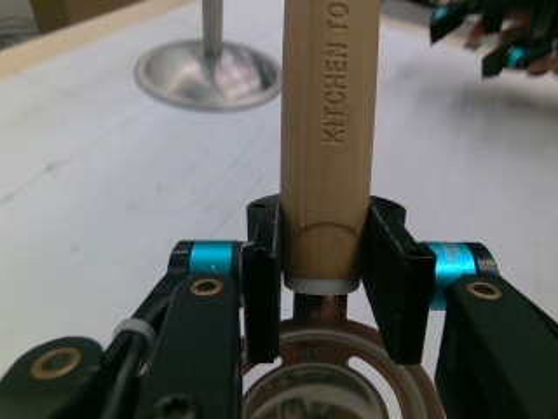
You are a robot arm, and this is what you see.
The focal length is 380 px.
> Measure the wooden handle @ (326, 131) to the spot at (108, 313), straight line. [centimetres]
About 15.9 cm
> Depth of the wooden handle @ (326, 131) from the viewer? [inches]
About 3.5 in
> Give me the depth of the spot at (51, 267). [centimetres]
About 20.8 cm
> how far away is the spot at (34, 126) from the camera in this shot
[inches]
About 11.5 in
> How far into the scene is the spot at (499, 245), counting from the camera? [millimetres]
About 260 mm
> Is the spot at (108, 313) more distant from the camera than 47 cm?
No
